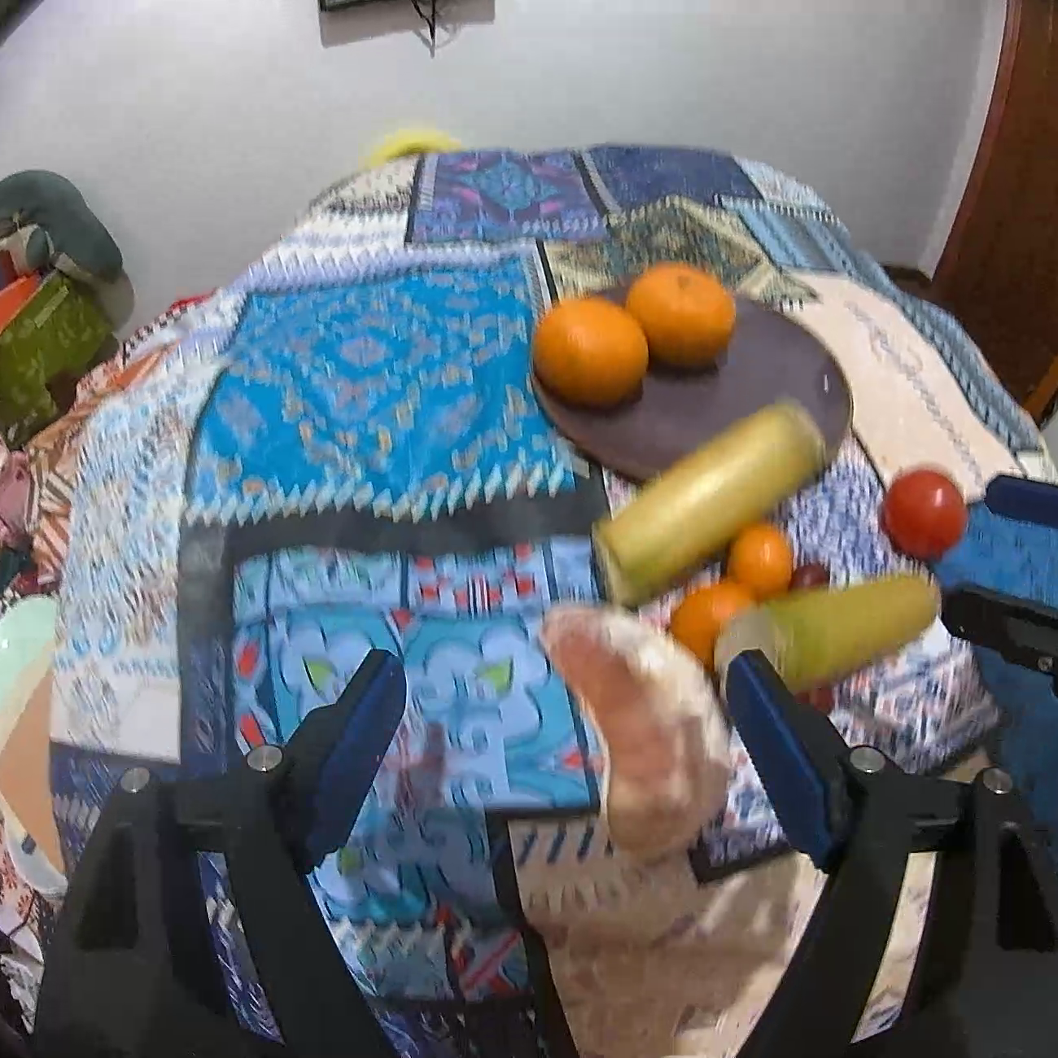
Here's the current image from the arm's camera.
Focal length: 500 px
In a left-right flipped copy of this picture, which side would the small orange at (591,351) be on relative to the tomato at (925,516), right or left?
Right
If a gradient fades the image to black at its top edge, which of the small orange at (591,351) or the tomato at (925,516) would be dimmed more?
The small orange
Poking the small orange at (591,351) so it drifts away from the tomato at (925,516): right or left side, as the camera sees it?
Right
